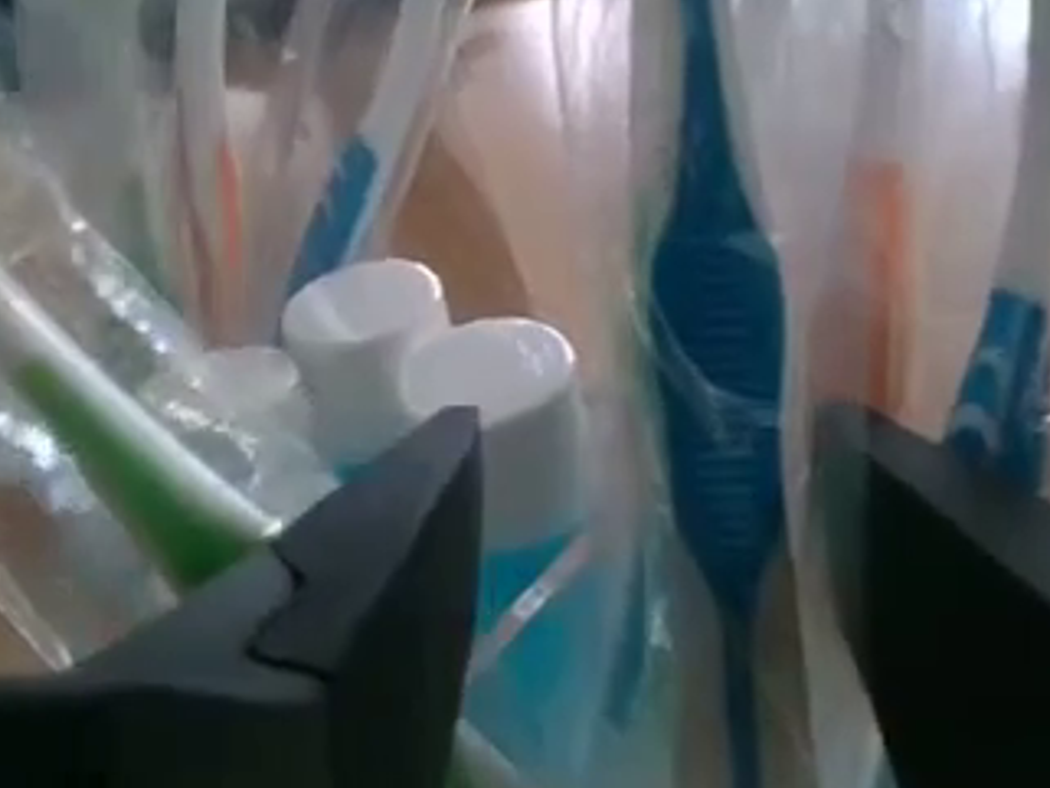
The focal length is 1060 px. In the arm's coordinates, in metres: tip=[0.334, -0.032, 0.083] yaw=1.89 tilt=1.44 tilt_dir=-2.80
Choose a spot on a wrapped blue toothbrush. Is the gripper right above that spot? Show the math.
Wrapped blue toothbrush: at (714, 331)
Going straight down, the gripper lands at: (664, 438)
Gap right in the image ~ 0.006 m
Gap up in the image ~ -0.006 m (as if seen from straight overhead; perspective puts the point's pixel above the landing spot)
Image right, in the arm's axes = (cos(yaw), sin(yaw)) = (cos(1.89), sin(1.89)) = (-0.314, 0.949)
Image up, in the arm's axes = (-sin(yaw), cos(yaw)) = (-0.949, -0.314)
Move = gap right * image right + gap up * image up = 0.006 * (-0.314, 0.949) + (-0.006) * (-0.949, -0.314) = (0.004, 0.008) m
Target = tip + move = (0.334, -0.032) + (0.004, 0.008) = (0.338, -0.024) m
Length of the move = sqrt(0.004**2 + 0.008**2) = 0.009 m
Lined up (within 0.02 m)? 0.009 < 0.02, so yes
